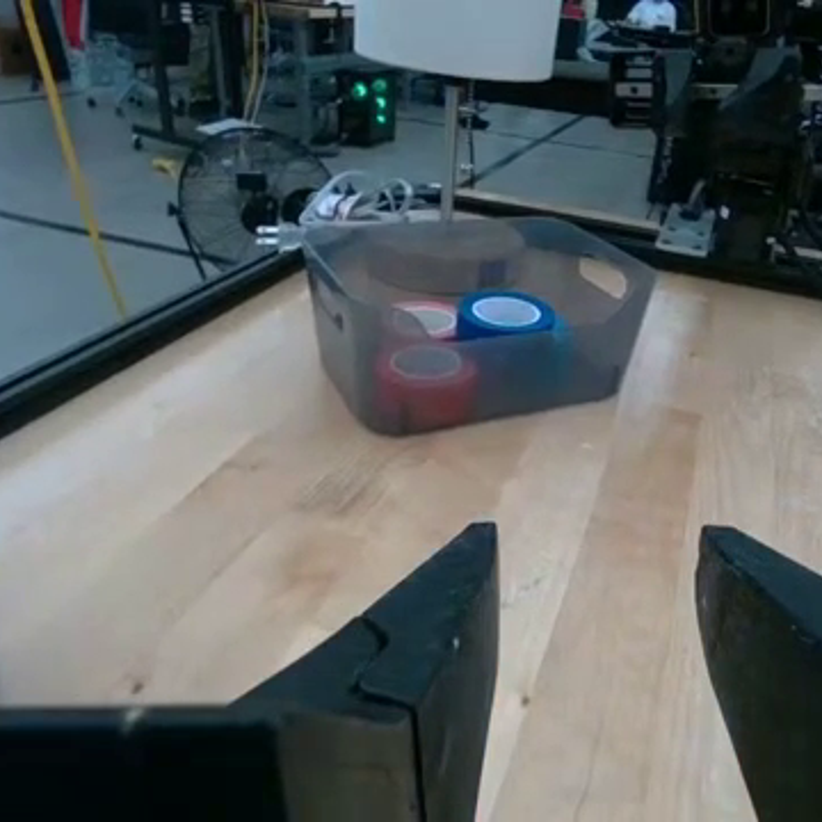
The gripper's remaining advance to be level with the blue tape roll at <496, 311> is 35.7 centimetres.
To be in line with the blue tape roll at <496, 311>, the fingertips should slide 2.9 centimetres left.
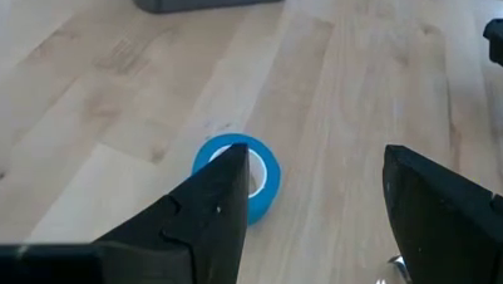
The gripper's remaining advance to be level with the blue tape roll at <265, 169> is 15.5 centimetres.
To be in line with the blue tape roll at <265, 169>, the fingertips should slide 1.8 centimetres left.
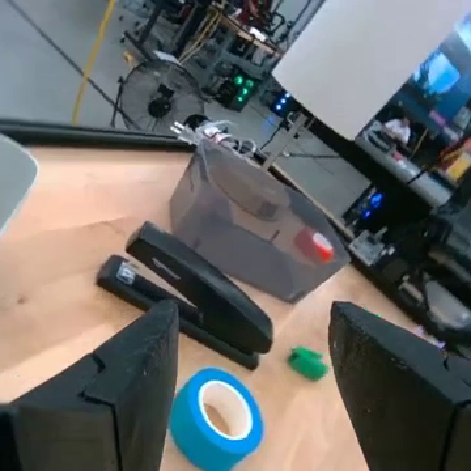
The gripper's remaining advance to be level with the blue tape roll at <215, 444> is 10.2 centimetres.
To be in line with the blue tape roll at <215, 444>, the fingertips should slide 0.8 centimetres left.
